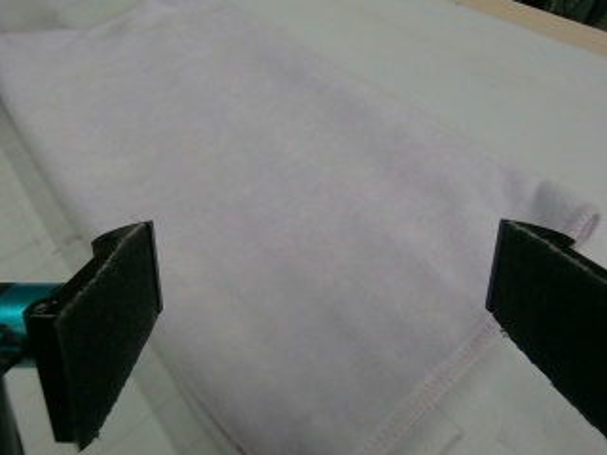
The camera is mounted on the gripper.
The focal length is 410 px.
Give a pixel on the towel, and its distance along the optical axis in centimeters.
(x=287, y=207), 21.3 centimeters

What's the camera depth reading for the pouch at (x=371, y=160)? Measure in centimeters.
Not found

